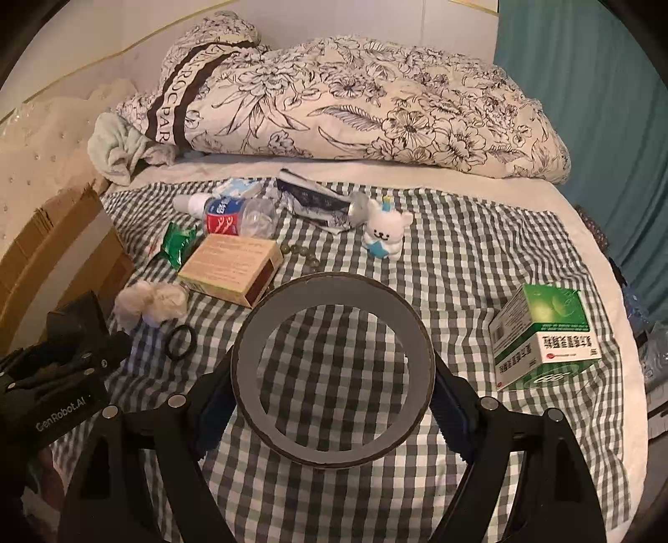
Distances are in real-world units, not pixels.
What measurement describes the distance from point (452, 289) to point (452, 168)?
331 millimetres

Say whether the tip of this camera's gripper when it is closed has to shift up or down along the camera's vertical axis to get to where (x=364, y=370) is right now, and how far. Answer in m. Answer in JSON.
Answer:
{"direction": "down", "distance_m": 0.045}

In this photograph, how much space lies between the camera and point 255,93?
378mm

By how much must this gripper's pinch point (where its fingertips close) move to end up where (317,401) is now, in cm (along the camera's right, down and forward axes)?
(-1.5, 6.6, 7.4)

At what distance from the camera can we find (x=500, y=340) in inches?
8.34

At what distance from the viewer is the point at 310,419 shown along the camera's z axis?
0.193 m

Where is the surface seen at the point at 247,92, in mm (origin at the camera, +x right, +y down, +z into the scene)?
(-164, -357, 373)

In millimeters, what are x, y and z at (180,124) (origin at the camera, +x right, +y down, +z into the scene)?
(-320, -324, 392)

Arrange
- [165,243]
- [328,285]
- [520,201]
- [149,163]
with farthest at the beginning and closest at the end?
[149,163], [520,201], [165,243], [328,285]

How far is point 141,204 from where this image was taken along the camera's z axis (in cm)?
41.0

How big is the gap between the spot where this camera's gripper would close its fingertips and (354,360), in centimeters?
10.7

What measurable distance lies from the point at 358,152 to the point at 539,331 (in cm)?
41.1

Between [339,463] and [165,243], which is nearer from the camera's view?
[339,463]

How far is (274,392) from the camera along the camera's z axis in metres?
0.204

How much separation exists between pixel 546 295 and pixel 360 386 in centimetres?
18.9

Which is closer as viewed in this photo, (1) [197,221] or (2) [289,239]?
(2) [289,239]

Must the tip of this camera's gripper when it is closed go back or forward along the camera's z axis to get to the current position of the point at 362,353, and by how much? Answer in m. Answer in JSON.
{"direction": "forward", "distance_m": 0.103}

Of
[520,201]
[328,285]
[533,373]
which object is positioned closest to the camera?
[328,285]

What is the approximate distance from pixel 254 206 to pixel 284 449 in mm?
279

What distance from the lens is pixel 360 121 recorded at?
1.306 ft

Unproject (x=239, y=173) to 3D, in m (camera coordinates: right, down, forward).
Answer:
(-0.196, -0.220, 0.476)

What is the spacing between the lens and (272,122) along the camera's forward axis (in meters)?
0.393

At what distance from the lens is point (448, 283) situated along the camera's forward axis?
281mm

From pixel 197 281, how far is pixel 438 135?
0.466 meters

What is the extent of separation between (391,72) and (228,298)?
2.137ft

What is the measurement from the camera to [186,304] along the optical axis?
25.4 centimetres

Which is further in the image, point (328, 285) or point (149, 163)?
point (149, 163)
